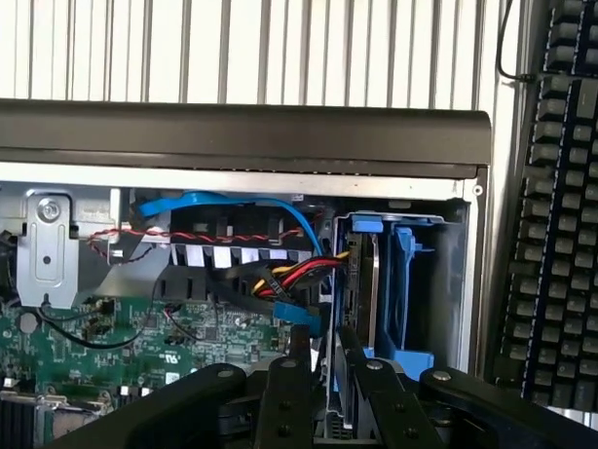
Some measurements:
What distance separates the disk at (361,287) from the camera?
1) 22 cm
2) 38 cm
3) 13 cm
Answer: 1
Would the silver bracket at (47,251) be more than 10 cm from the camera in this shot?
1) Yes
2) No
Answer: 1
Which sits further from the lens, the spot at pixel (414,232) or the case at (237,130)?
1) the case at (237,130)
2) the spot at pixel (414,232)
Answer: 2
Work out how far the black keyboard at (557,189) is from the camera's viewpoint.
1) 15 cm
2) 33 cm
3) 7 cm
4) 3 cm
Answer: 2
How long would a straight line from the disk at (361,287) to the silver bracket at (47,251) be?
1) 7 cm
2) 43 cm
3) 13 cm
4) 24 cm
Answer: 4
